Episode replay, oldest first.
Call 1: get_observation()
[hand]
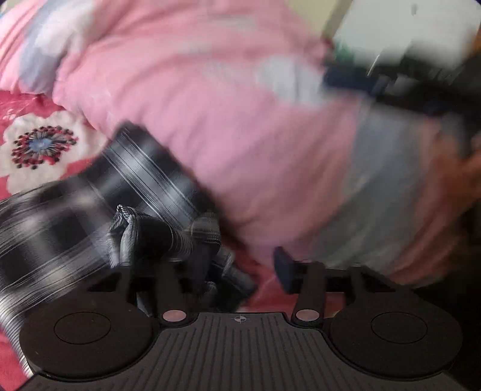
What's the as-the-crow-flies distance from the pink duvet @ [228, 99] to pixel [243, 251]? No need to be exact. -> It's about 16 centimetres.
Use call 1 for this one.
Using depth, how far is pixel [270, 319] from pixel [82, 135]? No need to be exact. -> Around 35 centimetres.
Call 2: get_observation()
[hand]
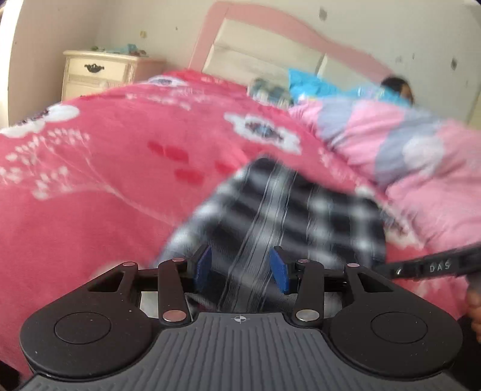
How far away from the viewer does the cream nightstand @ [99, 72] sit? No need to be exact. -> Roughly 84 centimetres.
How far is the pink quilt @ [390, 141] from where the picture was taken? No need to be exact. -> I'd estimate 49 centimetres.
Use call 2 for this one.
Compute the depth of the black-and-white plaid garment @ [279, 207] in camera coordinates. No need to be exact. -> That's 26 centimetres.
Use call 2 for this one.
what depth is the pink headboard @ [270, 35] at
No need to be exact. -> Around 101 centimetres.
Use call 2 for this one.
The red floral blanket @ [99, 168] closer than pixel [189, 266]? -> No
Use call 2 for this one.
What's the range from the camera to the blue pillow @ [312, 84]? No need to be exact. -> About 78 centimetres.
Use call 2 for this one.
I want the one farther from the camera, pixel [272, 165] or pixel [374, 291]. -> I think pixel [272, 165].
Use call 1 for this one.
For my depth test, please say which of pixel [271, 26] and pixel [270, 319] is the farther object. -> Pixel [271, 26], I'd say.
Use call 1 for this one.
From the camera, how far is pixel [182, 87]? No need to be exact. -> I'd estimate 22 centimetres.
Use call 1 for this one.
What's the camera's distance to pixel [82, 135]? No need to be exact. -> It's about 27 centimetres away.
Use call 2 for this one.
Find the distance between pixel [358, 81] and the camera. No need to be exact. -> Its depth is about 108 centimetres.
